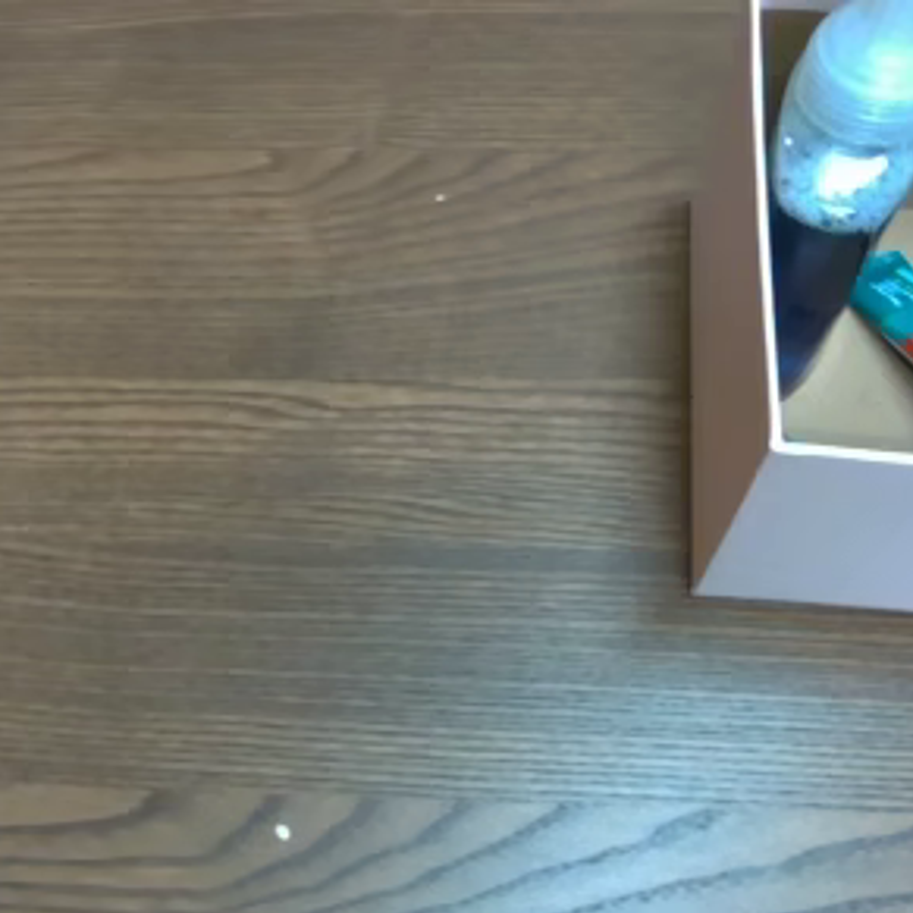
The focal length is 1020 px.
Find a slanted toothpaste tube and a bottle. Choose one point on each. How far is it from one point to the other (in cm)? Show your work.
Slanted toothpaste tube: pixel (902, 302), depth ≈ 38.8 cm
Bottle: pixel (880, 61), depth ≈ 28.1 cm
Gap across the image ≈ 6.8 cm
Depth gap = 38.8 − 28.1 = 10.7 cm
Distance = √(gap across the image² + depth gap²) = √(6.8² + 10.7²) = 12.7 cm
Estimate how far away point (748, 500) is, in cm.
29.0
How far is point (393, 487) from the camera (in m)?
0.379
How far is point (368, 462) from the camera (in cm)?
38.4
